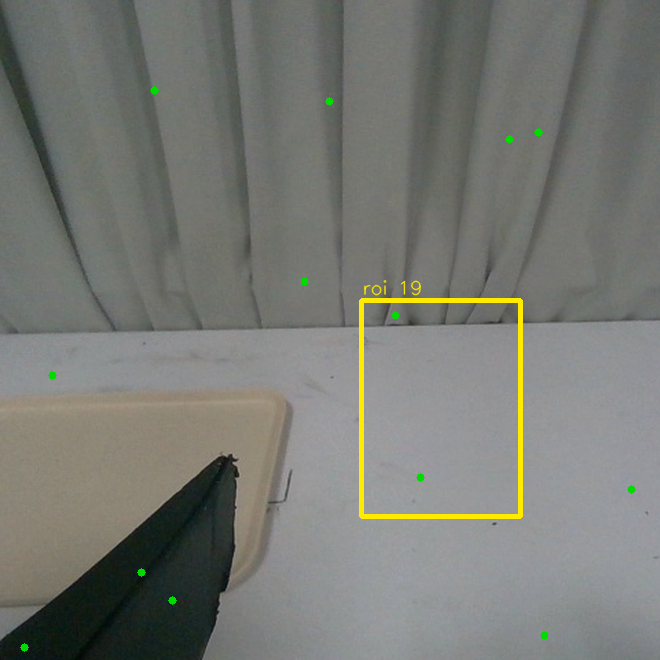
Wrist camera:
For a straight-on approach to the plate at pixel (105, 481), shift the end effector 24.7 centimeters to the left and 26.0 centimeters down.
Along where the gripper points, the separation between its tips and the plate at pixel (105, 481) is 25.3 centimeters.
